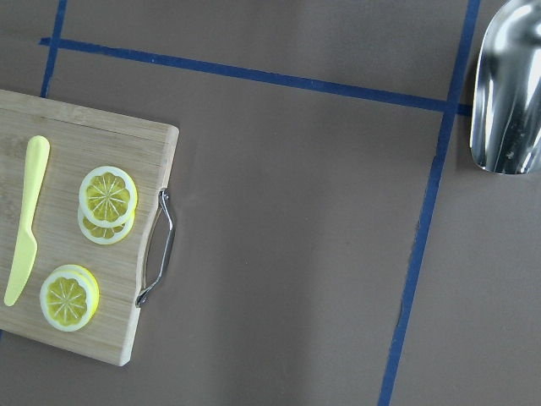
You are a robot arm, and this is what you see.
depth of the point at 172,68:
15.4 inches.
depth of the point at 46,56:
16.2 inches.
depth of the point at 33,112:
15.7 inches.
